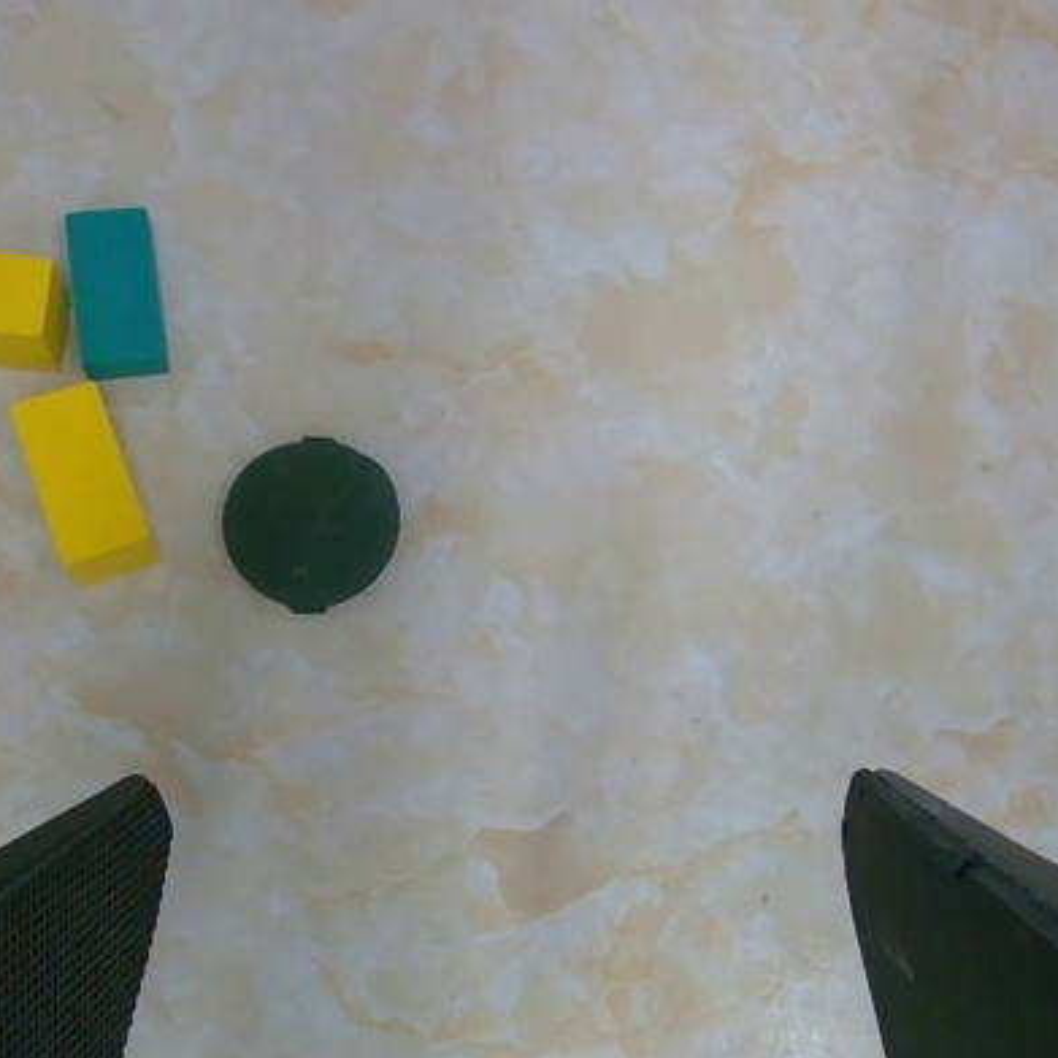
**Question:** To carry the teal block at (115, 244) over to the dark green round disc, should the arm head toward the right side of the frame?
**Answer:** yes

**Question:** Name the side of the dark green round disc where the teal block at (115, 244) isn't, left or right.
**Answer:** right

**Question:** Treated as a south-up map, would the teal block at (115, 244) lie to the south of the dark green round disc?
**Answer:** yes

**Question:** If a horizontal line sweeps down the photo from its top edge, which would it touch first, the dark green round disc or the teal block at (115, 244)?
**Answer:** the teal block

